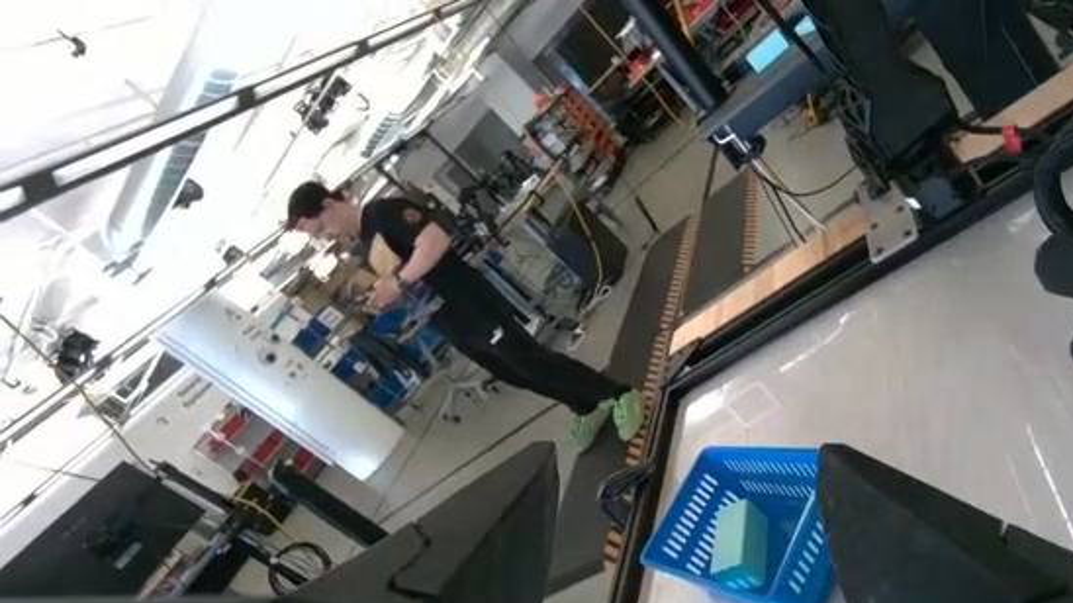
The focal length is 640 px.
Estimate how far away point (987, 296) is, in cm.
50.4
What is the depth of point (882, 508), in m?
0.083
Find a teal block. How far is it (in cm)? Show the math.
Pixel: (741, 531)
Edges: (716, 543), (767, 545)
Size in the image = √((767 − 716)² + (545 − 543)²) = 51 px
True size ≈ 3.9 cm
Depth = focal length × true size / size in the image = 640 × 3.9 / 51 = 48.9 cm
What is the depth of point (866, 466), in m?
0.094
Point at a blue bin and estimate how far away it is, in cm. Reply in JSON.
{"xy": [768, 476], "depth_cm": 50.8}
